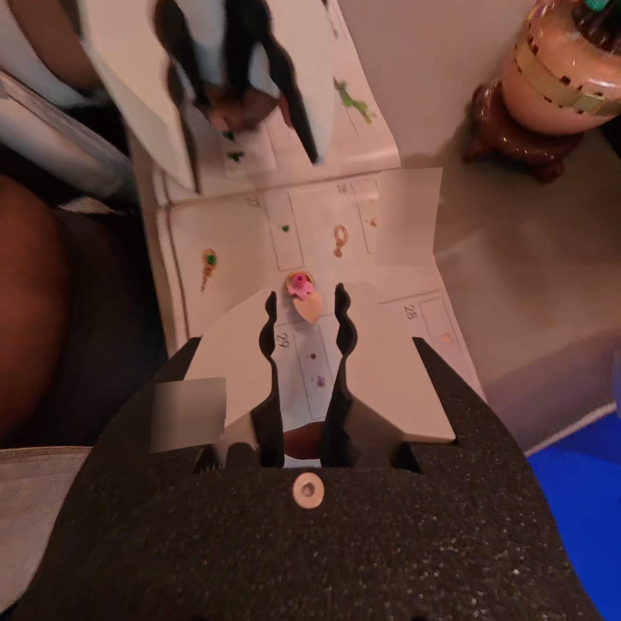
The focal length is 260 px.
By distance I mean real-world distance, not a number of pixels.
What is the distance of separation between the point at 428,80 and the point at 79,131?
0.339 metres

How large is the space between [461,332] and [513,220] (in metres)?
0.100

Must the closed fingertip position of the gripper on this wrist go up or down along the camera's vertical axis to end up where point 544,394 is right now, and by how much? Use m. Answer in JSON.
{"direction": "down", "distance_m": 0.064}

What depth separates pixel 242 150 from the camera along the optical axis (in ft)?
0.627

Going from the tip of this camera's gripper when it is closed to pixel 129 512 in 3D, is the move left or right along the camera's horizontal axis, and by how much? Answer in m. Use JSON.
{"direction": "left", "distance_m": 0.033}

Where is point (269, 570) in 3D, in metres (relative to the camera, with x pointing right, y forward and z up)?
(-0.006, 0.040, -0.040)

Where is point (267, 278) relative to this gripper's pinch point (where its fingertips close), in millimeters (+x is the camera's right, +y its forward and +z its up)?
(-26, 27, 10)

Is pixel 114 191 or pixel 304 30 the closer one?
pixel 304 30

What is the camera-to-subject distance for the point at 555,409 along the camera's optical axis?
0.163 metres

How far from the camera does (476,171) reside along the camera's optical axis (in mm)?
203

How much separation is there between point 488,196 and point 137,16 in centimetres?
22.4

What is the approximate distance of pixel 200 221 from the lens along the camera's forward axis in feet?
0.579

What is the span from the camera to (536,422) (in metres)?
0.160

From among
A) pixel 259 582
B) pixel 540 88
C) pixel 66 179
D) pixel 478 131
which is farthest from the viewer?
pixel 66 179

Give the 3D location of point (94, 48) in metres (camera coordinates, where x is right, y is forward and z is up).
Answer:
(-0.071, 0.085, 0.086)

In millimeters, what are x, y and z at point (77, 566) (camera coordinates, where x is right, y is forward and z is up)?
(-39, 43, -42)

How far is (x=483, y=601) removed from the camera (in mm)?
38

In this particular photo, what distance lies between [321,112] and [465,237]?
0.142 m

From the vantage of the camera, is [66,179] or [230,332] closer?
[230,332]

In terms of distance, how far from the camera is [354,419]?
70 millimetres

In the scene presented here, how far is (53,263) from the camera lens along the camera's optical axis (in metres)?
0.182

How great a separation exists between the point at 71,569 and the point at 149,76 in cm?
13.0

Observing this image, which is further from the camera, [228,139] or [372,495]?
[228,139]

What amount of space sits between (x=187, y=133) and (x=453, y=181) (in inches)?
7.49

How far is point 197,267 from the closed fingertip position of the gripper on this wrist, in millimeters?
78

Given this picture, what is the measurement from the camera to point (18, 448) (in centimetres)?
15.4

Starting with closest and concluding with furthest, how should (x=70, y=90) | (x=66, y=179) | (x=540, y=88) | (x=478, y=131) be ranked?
(x=540, y=88) < (x=478, y=131) < (x=70, y=90) < (x=66, y=179)
